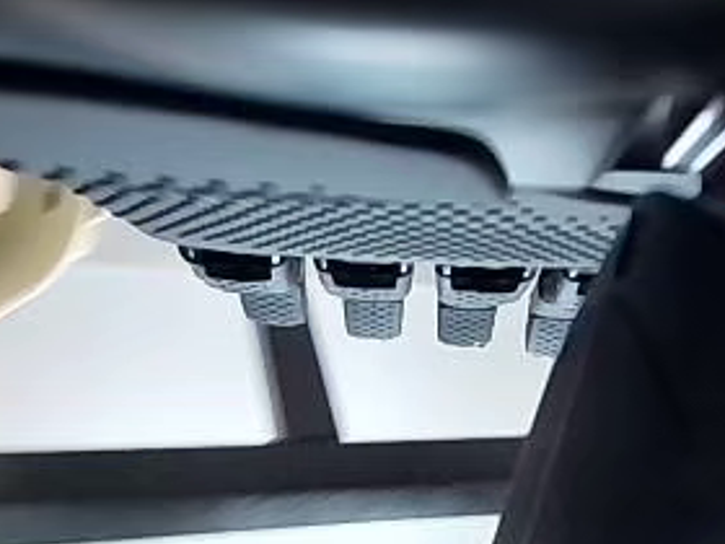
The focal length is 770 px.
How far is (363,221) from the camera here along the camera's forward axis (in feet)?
0.25

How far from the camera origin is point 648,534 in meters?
0.04

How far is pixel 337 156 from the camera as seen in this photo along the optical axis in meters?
0.06

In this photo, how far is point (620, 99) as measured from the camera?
1.94 inches

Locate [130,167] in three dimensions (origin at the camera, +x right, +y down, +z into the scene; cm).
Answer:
(-1.9, -0.8, 6.9)

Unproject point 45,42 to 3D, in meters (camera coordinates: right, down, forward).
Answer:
(-0.019, -0.013, 0.052)

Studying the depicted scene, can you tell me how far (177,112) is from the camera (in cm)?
5.8

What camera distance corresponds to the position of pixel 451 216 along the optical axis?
7.0 centimetres

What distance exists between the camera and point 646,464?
0.05 m

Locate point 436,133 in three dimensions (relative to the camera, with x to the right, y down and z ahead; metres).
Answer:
(0.005, -0.009, 0.055)

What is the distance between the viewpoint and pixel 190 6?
0.05 meters

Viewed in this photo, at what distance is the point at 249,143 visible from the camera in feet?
0.20
